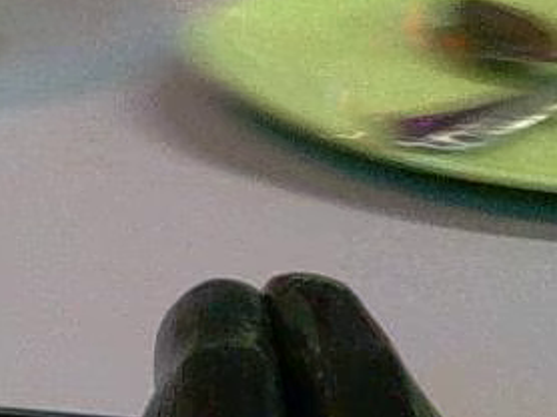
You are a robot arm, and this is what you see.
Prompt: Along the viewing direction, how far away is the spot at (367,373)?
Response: Around 7.3 cm.

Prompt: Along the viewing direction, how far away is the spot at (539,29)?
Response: Around 31.7 cm.

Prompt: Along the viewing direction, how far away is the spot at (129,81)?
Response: Around 30.8 cm.

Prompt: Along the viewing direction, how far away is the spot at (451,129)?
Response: Around 25.3 cm.

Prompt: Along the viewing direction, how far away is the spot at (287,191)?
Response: Around 24.0 cm.

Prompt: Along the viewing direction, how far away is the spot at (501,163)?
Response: Around 23.8 cm.

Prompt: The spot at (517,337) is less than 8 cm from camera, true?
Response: No.

